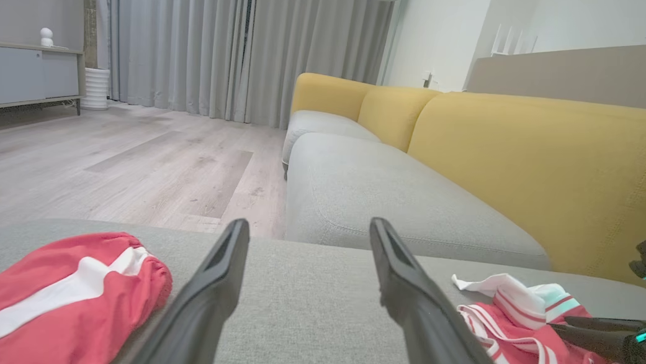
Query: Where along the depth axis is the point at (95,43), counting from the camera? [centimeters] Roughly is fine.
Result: 260
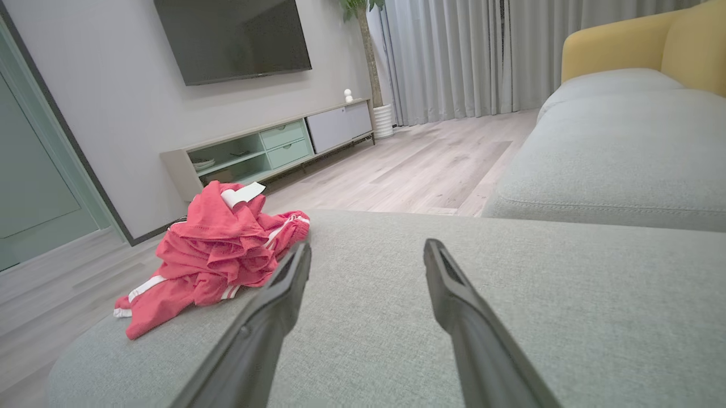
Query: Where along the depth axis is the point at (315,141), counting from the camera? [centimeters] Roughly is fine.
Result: 242
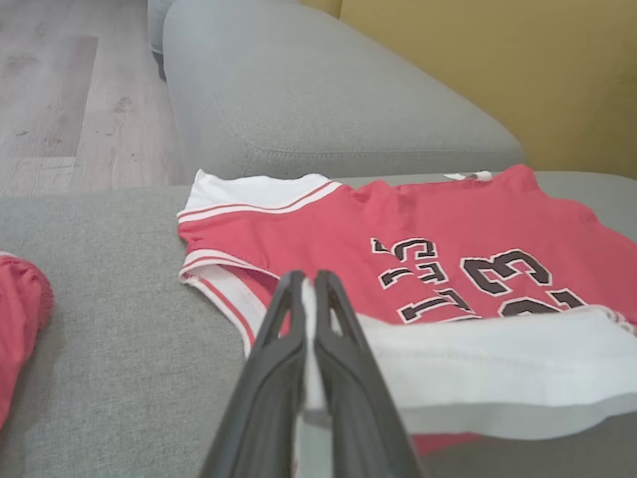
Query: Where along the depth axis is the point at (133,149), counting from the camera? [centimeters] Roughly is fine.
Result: 114
